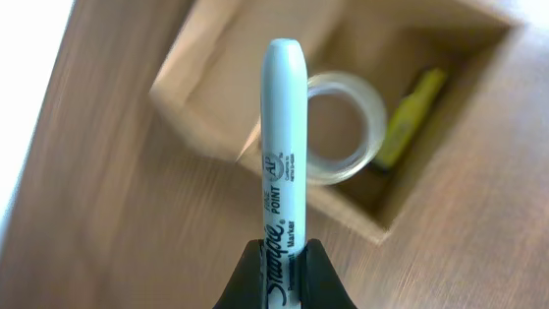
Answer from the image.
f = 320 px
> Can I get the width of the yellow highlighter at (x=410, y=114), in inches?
1.1 inches
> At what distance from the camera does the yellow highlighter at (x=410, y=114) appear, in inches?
12.7 inches
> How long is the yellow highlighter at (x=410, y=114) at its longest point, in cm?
11.8 centimetres
